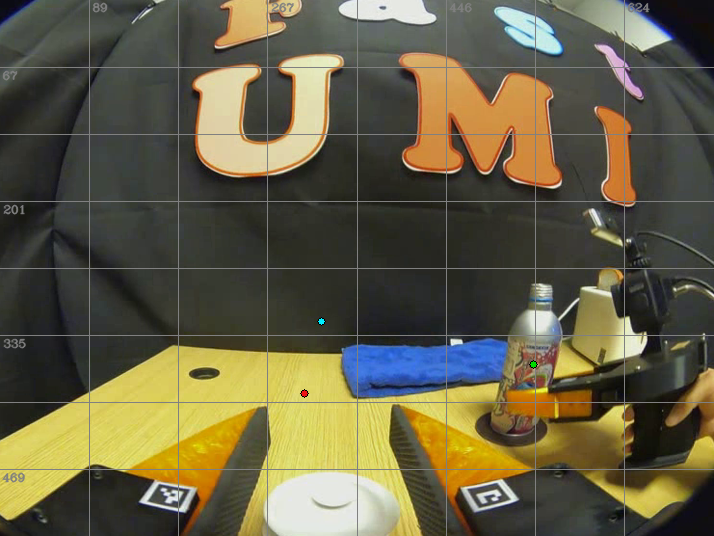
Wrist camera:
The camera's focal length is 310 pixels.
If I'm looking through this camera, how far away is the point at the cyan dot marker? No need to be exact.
24in
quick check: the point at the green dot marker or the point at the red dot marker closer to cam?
The point at the green dot marker
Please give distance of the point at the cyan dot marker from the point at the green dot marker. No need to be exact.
17in
